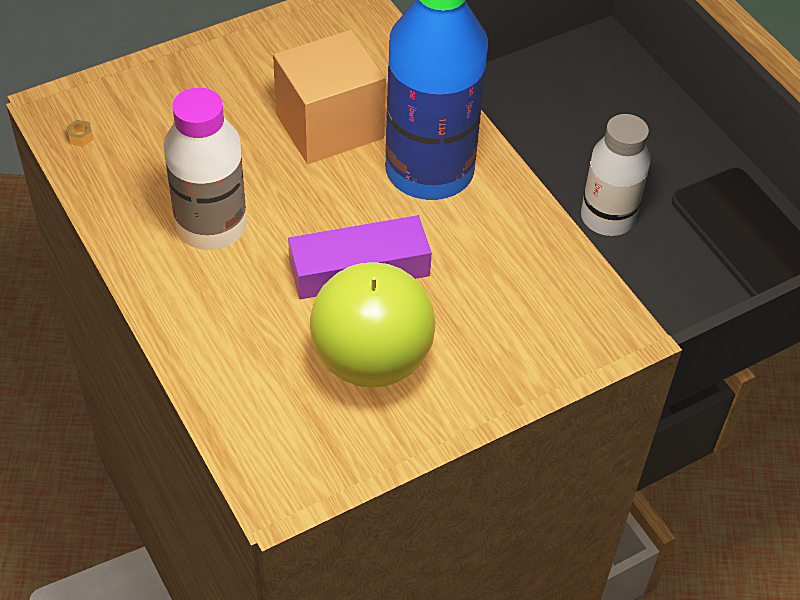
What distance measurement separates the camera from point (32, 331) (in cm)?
146.3

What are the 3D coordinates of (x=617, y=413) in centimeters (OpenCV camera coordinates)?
(13.9, 7.2, 90.6)

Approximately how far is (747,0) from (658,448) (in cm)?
236.4

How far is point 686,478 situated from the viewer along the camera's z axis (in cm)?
138.0

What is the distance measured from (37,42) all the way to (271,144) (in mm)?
2218

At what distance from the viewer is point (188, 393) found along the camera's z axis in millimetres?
855

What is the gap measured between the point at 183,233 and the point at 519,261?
21.9cm

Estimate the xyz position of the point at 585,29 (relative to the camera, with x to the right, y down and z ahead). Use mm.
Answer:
(161, -235, 1231)

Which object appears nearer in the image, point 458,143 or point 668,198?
point 458,143

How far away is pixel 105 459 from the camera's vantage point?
1.33 meters

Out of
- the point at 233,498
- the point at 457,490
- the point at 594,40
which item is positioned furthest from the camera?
the point at 594,40

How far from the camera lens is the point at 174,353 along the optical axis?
873 millimetres

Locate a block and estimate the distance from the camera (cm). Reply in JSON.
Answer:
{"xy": [329, 96], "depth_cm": 93.1}

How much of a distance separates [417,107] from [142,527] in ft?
1.83

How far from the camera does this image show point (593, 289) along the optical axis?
913 mm

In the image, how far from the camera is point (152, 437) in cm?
98.6

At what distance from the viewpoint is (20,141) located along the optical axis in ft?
3.30

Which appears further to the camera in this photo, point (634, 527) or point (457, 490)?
point (634, 527)

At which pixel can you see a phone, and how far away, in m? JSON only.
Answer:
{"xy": [742, 228], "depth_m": 1.087}
